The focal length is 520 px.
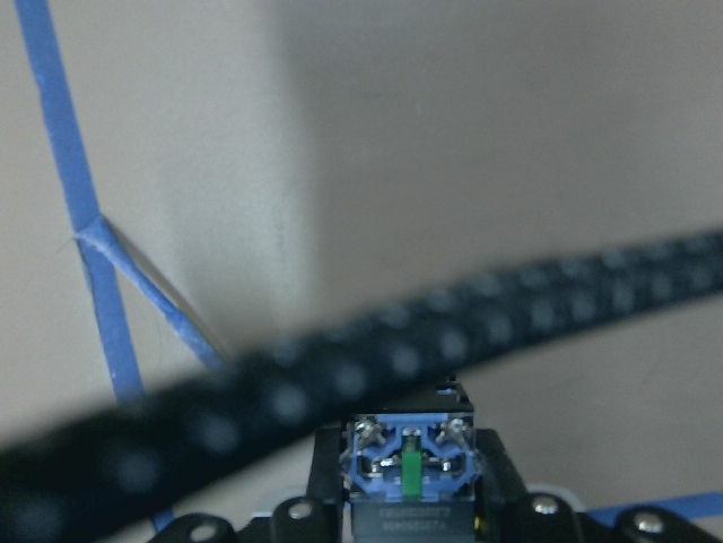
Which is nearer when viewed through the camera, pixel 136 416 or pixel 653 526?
pixel 653 526

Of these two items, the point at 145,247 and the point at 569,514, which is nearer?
the point at 569,514

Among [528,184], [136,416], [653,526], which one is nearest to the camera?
[653,526]

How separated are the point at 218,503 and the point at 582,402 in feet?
0.426

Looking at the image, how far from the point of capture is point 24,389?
0.577ft

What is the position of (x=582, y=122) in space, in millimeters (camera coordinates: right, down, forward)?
(66, -46, 160)

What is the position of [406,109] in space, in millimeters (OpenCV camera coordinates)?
(13, -50, 159)

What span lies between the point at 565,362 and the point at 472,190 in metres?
0.066

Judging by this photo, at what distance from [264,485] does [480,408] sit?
7.9cm

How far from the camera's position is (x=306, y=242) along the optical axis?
16.7 centimetres

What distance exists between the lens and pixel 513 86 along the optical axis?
158mm

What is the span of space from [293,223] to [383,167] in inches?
1.31

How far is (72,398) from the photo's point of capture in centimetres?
17.7

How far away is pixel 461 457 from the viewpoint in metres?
0.129

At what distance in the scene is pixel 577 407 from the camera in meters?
0.178

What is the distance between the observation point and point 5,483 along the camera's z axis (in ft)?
0.403

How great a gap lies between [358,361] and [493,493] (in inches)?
2.13

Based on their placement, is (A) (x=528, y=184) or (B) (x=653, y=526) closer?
(B) (x=653, y=526)

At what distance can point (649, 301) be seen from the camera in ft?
0.559

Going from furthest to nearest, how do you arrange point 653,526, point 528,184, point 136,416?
point 528,184 → point 136,416 → point 653,526

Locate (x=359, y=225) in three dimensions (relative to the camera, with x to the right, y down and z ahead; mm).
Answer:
(-2, -15, 166)

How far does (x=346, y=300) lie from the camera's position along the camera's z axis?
6.73 inches

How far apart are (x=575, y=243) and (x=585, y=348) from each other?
1.40 inches
